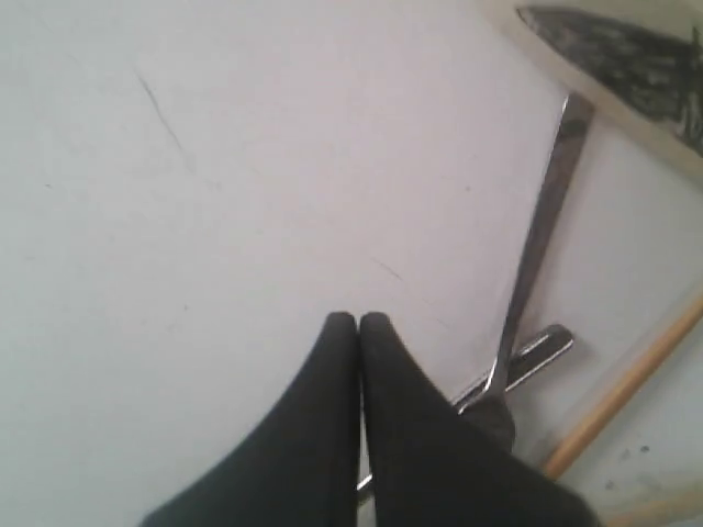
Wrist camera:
The distance from the spot at column 167, row 191 to the cutlery at column 538, row 242 is 13.5 cm.
Between the spot at column 425, row 486 and the cutlery at column 538, row 242, the lens is nearest to the spot at column 425, row 486.
In this image, the depth of the spot at column 435, row 114 is roughly 19.4 cm.
